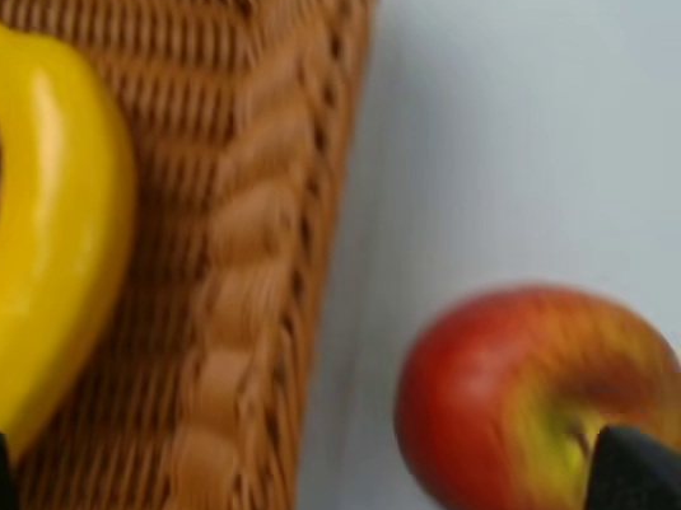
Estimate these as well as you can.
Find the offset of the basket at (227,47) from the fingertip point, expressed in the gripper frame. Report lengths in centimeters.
Move 1.9 centimeters to the left, 3.9 centimeters up and 17.3 centimeters forward.

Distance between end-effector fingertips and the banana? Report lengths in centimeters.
I'd put it at 11.5 centimeters.

